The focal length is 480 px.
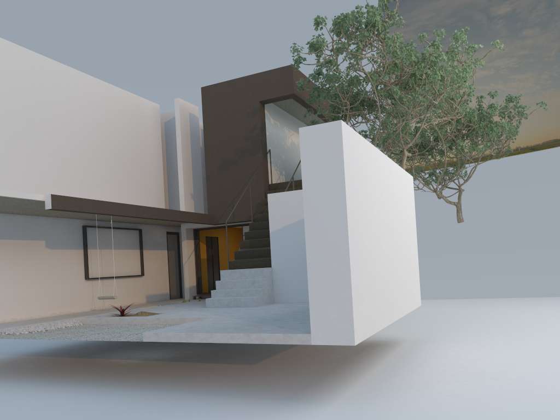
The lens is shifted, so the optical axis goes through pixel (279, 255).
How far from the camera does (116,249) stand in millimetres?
12411

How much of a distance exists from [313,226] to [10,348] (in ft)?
29.2

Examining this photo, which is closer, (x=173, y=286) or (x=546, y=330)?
(x=546, y=330)

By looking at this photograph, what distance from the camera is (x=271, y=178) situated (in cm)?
1277

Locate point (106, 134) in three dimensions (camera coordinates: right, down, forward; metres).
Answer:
(-4.44, -3.11, 12.35)

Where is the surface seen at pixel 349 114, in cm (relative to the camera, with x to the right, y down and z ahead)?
(154, -313, 1069)

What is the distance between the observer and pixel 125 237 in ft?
41.7

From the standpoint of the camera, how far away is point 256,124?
40.9 feet

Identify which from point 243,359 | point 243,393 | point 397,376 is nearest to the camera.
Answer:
point 243,393

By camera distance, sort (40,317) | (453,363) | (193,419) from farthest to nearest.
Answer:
1. (40,317)
2. (453,363)
3. (193,419)

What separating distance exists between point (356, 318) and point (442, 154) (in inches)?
521

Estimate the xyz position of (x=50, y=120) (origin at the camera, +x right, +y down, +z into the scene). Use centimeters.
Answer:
(-515, -304, 1084)

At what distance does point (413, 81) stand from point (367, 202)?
5.83 m

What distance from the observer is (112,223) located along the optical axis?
1236cm

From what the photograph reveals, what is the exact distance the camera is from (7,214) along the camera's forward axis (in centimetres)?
977

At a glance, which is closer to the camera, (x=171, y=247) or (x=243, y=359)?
(x=243, y=359)

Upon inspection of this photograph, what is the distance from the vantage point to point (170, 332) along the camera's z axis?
6035mm

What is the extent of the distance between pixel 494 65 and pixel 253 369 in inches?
746

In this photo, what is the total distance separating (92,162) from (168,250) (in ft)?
11.6

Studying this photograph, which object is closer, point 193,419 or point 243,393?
point 193,419

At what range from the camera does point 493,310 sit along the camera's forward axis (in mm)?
12719

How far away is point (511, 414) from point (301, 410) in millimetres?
2011

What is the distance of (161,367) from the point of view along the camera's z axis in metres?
7.73
